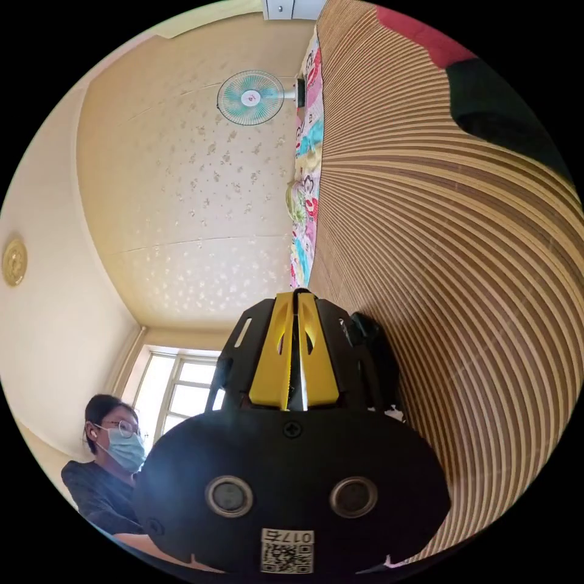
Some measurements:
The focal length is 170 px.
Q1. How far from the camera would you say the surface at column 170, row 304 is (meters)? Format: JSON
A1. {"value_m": 2.08}

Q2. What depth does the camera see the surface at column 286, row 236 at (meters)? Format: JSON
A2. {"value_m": 1.62}

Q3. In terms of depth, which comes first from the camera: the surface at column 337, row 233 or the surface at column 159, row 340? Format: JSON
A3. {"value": "surface at column 337, row 233"}

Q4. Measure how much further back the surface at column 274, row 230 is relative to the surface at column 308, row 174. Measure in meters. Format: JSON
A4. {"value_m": 0.77}

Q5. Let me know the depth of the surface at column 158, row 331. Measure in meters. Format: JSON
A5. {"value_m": 2.43}

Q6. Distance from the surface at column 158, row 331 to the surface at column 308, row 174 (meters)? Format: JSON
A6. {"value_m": 3.19}

